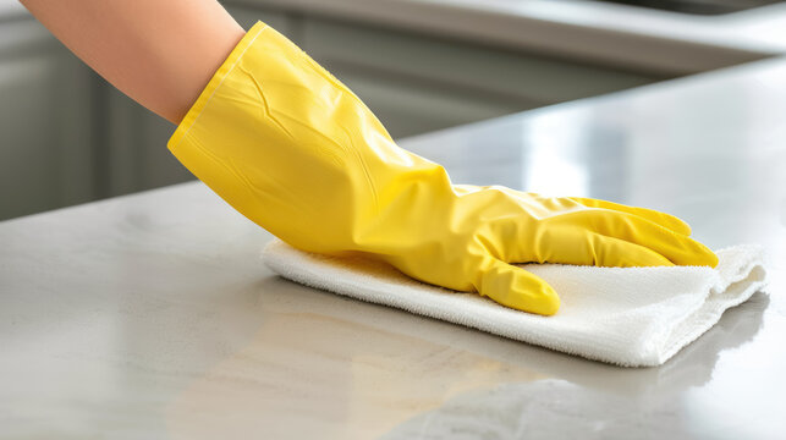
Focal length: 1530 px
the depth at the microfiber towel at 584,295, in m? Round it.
The camera is 0.79 meters from the microfiber towel at 584,295.
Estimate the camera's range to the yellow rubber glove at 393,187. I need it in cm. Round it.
Looks like 83 centimeters.
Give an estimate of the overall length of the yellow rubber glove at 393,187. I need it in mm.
Looks like 294 millimeters.
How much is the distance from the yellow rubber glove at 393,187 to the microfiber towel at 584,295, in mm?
Roughly 119 millimeters.
